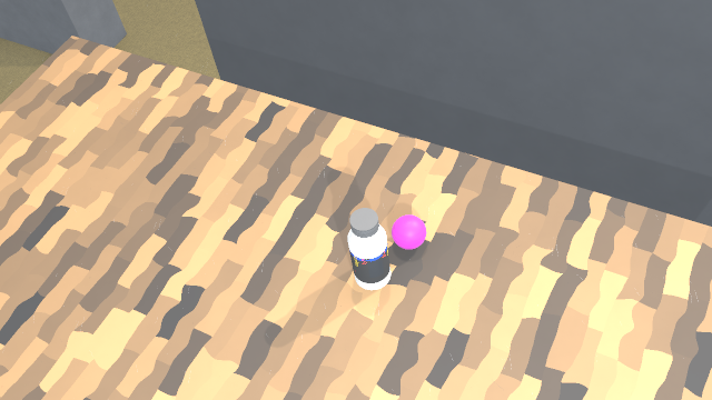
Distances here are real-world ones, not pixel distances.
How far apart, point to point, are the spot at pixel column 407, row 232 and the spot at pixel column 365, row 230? 0.10 m
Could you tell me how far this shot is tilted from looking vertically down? 38 deg
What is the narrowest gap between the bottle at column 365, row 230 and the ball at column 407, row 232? 0.02 m
